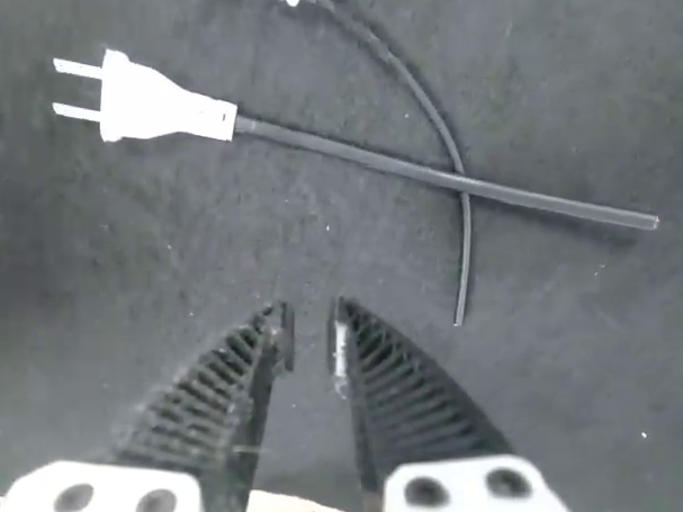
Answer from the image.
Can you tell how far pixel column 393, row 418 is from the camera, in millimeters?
92 millimeters.
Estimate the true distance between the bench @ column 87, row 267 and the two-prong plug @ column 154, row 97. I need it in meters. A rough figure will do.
0.07 meters.
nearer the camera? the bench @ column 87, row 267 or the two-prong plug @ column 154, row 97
The two-prong plug.
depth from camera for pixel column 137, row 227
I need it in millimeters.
177 millimeters.
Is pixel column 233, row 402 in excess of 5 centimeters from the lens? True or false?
True.
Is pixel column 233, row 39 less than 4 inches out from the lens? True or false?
False.
